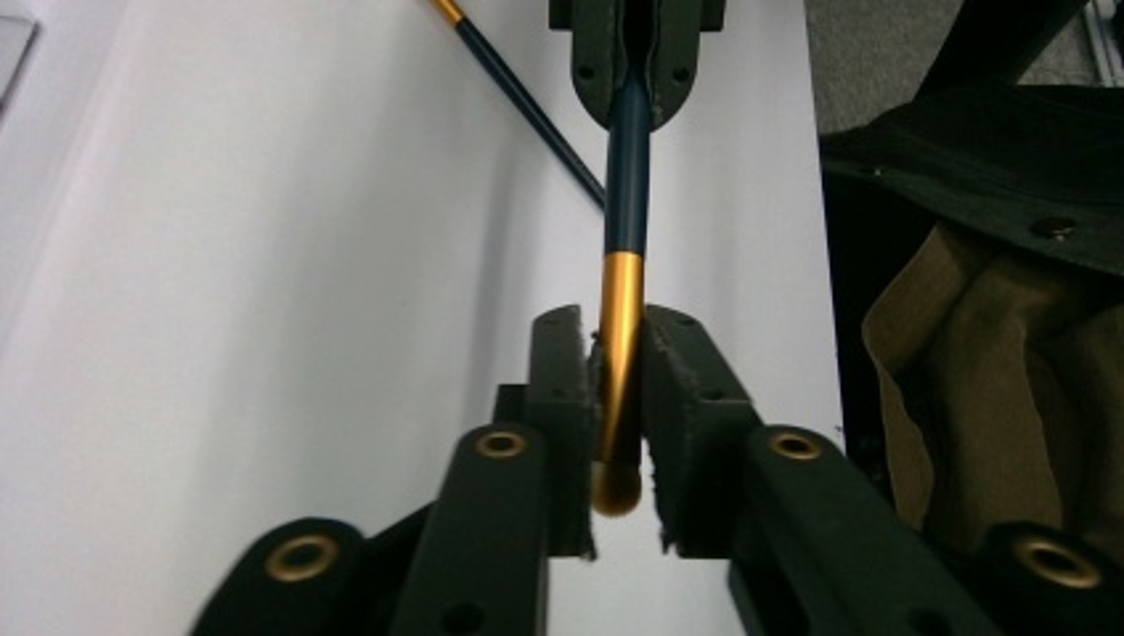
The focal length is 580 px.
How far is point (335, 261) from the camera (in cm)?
21.0
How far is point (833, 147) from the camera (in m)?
0.41
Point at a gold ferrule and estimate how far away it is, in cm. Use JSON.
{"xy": [621, 274], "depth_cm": 9.7}
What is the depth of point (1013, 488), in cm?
25.0
